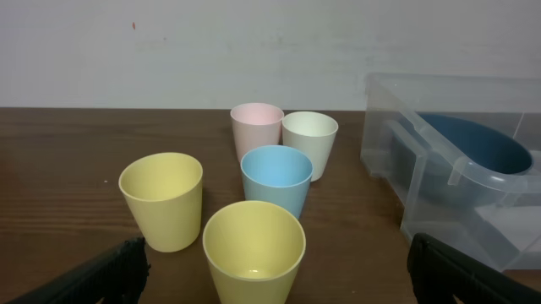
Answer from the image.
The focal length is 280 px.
1. To move the container at [434, 171] away from the middle of the image, do I slide it right or left?
right
2. If the blue cup at [276, 169] tows the yellow cup at [161, 182] behind it, which way is the pair heading in the image, right or left?
right
3. If the image were spun half a turn in its own plane, would the blue cup at [276, 169] lie to the left or right of the yellow cup at [161, 182]?
left
4. If the container at [434, 171] were shoved to the right across the picture, would it head toward the edge or the middle?
the edge
